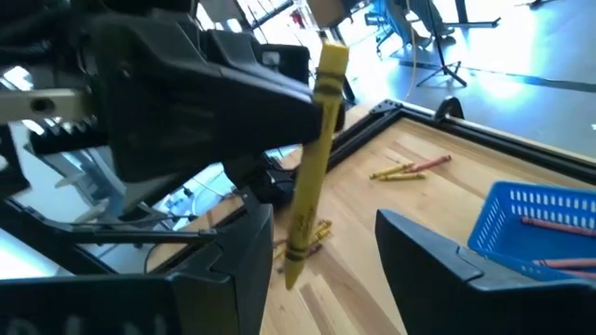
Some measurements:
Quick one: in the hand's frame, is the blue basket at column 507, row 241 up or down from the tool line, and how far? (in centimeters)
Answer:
down 17.1 centimeters
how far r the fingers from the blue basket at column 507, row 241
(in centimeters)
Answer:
38.7 centimeters
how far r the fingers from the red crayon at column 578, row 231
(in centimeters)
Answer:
40.3 centimeters
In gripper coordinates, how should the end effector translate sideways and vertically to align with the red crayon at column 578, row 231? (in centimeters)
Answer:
right 31.4 centimeters, down 13.9 centimeters
